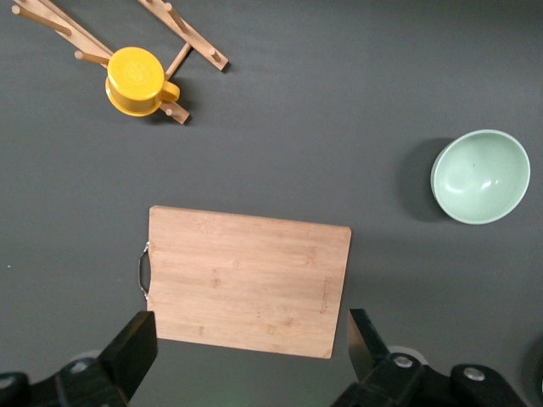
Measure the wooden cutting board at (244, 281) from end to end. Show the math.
Physical size ≈ 32.3 cm
Edge pixels: (151, 271), (341, 293)
Size in pixels = √((341 - 151)² + (293 - 271)²) = 191 px
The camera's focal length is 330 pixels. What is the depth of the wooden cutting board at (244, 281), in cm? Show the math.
Distance = focal length · physical size / size in pixels = 330 · 32.3 / 191 = 55.8 cm
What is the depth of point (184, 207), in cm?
54.4
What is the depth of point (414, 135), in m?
0.507
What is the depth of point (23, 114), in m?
0.525
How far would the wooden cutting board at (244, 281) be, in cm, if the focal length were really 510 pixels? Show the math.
Distance = focal length · physical size / size in pixels = 510 · 32.3 / 191 = 86.2 cm
